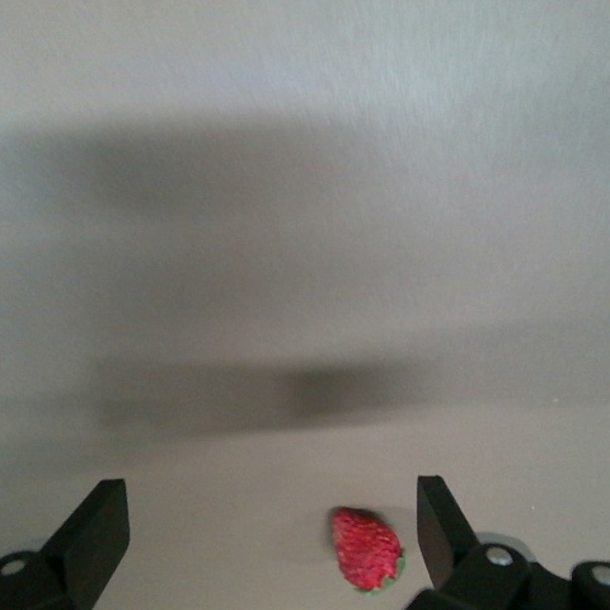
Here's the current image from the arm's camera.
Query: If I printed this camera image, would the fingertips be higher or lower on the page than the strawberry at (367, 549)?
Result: In the camera image, the fingertips appear higher than the strawberry at (367, 549).
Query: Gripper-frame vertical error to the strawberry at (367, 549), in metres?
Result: Shift 0.058 metres down.
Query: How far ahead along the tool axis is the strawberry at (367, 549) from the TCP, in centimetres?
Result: Around 5.4 centimetres forward.
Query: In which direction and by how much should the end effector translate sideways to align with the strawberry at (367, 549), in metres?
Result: Estimate: 0.040 metres right.
